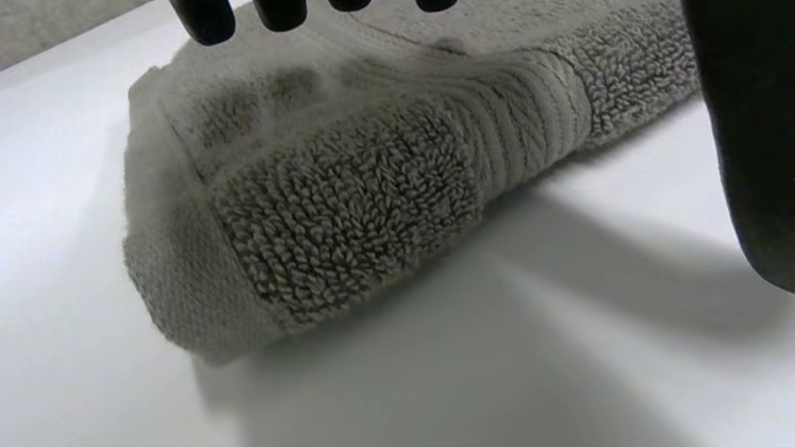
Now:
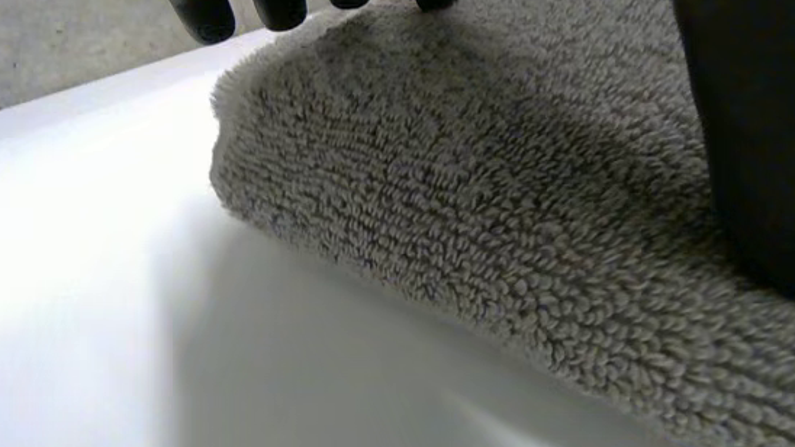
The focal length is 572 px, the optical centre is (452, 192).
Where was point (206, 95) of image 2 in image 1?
out of view
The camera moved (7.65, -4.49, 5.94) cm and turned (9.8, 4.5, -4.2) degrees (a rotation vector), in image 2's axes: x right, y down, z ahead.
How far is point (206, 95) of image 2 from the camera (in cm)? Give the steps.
In image 1: out of view, so can't triangulate
Depth ≈ 44.7 cm
